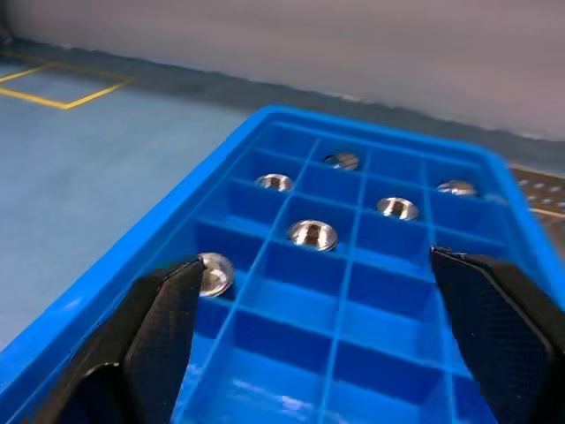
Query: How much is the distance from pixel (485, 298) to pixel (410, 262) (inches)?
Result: They're about 7.6 inches apart.
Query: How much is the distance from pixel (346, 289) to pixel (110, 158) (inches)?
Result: They're about 11.6 inches apart.
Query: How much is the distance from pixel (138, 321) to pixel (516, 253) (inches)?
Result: They're about 9.5 inches apart.
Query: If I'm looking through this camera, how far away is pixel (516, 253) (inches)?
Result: About 8.9 inches.
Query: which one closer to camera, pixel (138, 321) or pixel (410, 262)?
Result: Closer: pixel (138, 321)
